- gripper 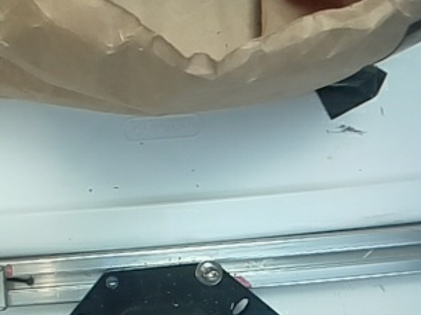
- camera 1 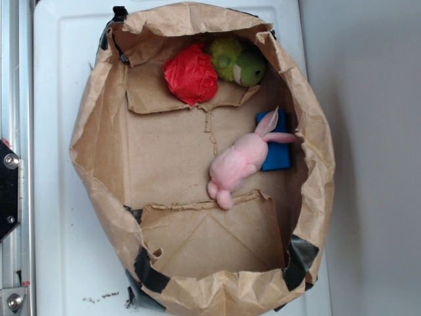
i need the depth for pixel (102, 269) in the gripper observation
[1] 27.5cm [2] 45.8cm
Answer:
[1] 27.5cm
